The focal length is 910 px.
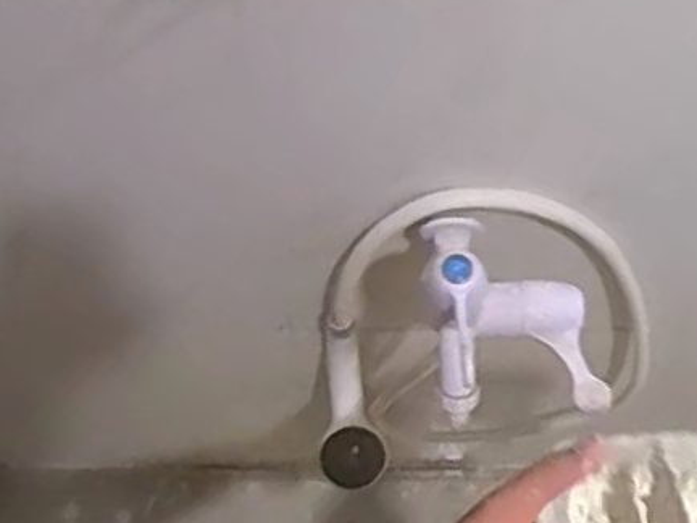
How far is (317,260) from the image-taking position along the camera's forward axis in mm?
700

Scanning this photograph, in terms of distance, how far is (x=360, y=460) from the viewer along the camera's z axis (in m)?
0.881

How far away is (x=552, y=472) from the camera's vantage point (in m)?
0.457

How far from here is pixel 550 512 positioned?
47.7cm

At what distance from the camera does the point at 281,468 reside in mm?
1376

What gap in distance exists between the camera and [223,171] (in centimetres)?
59.8

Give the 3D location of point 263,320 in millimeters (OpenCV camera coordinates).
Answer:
(-75, 53, 799)

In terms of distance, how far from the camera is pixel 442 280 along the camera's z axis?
52.7cm

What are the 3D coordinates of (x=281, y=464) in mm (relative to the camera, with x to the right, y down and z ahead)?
(-103, 309, 1373)

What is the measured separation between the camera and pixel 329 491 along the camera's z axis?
1381mm

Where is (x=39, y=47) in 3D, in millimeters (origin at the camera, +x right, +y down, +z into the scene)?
(-162, -111, 478)

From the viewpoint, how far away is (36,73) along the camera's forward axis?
50.1cm
